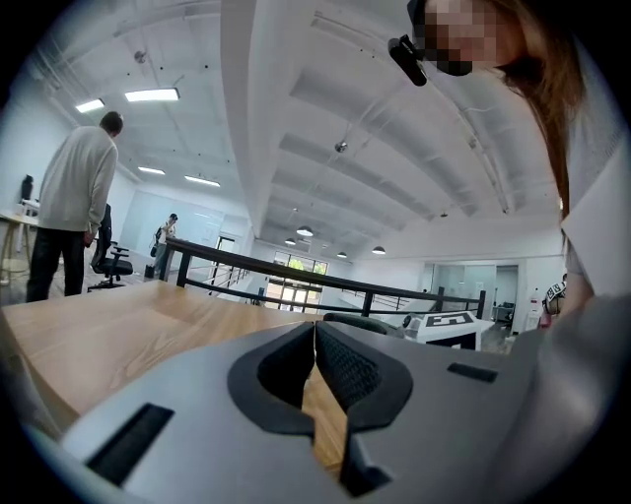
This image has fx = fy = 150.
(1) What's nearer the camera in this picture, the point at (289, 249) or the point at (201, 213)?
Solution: The point at (201, 213)
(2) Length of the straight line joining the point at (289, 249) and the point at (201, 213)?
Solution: Around 4.21 m
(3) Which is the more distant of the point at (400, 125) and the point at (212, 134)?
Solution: The point at (212, 134)
